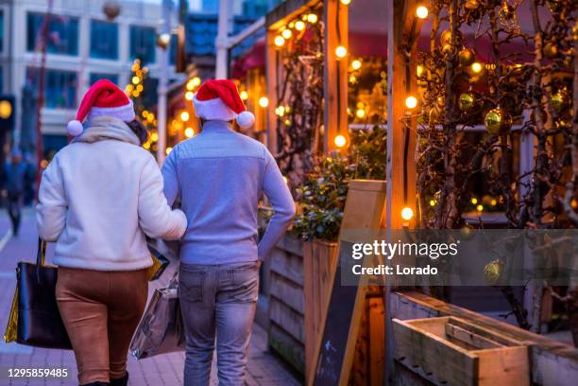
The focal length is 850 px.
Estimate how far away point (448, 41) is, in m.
4.660
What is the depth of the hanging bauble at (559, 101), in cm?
381.1
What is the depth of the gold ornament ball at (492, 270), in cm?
418.0
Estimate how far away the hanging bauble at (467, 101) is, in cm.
436.3
